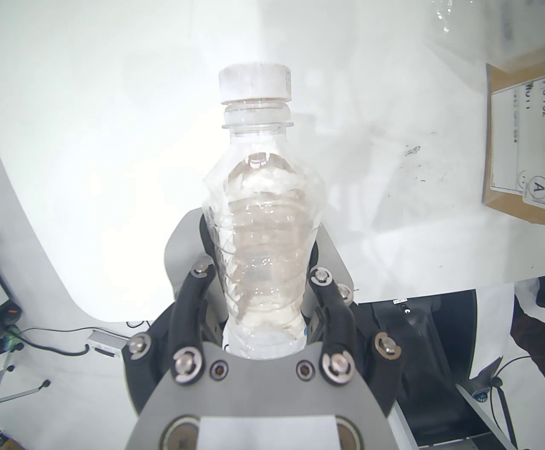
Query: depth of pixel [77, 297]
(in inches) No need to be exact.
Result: 11 inches
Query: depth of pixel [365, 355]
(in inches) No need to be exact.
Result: 3 inches
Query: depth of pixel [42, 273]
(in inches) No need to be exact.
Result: 40 inches
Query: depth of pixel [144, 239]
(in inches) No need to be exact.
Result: 9 inches
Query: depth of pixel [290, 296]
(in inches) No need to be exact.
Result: 4 inches
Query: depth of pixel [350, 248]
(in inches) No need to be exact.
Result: 8 inches
